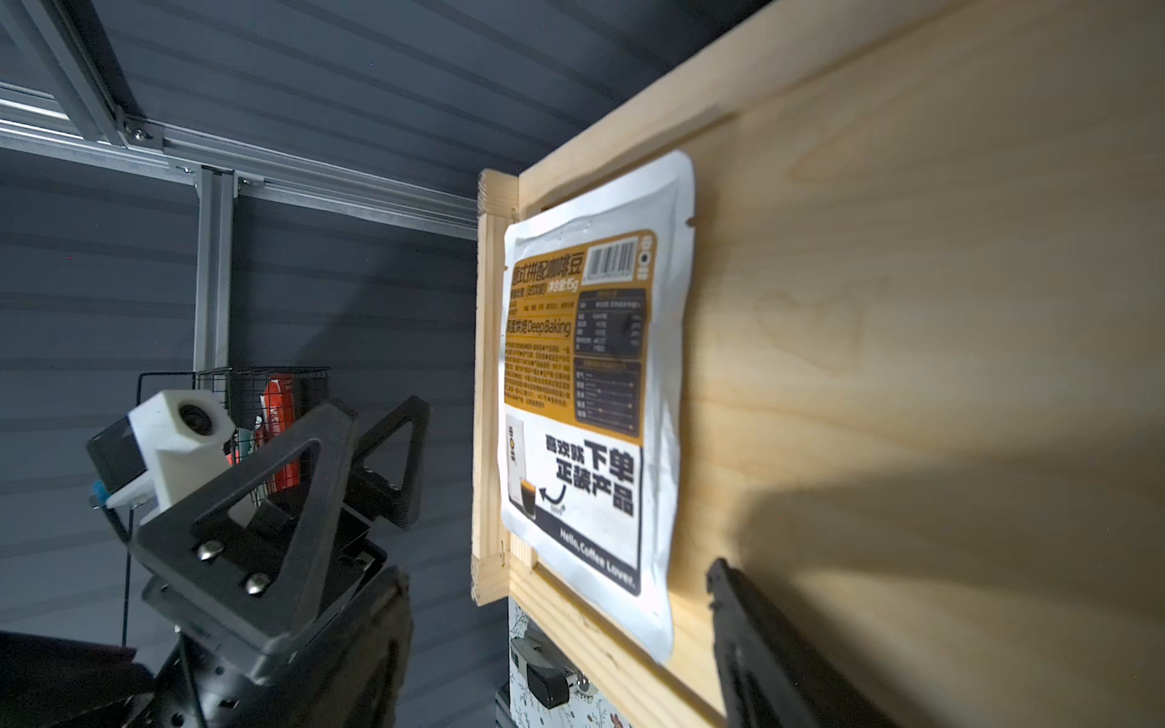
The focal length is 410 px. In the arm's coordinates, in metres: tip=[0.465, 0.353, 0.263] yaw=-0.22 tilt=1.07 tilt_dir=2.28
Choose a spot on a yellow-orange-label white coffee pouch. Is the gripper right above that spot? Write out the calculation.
Yellow-orange-label white coffee pouch: pixel (601, 256)
Where the gripper would land: (639, 566)
Gap right in the picture ≈ -0.013 m
Gap up in the picture ≈ 0.081 m
Picture right, in the arm's axes = (cos(yaw), sin(yaw)) = (cos(-0.22), sin(-0.22)) = (0.976, -0.218)
Picture up, in the arm's axes = (-sin(yaw), cos(yaw)) = (0.218, 0.976)
Move = gap right × picture right + gap up × picture up = -0.013 × (0.976, -0.218) + 0.081 × (0.218, 0.976) = (0.005, 0.082) m
New position = tip + move = (0.465, 0.353) + (0.005, 0.082) = (0.470, 0.435) m
Length of the move = √(0.005² + 0.082²) = 0.082 m
Lined up (within 0.02 m)? 0.082 ≥ 0.02, so no
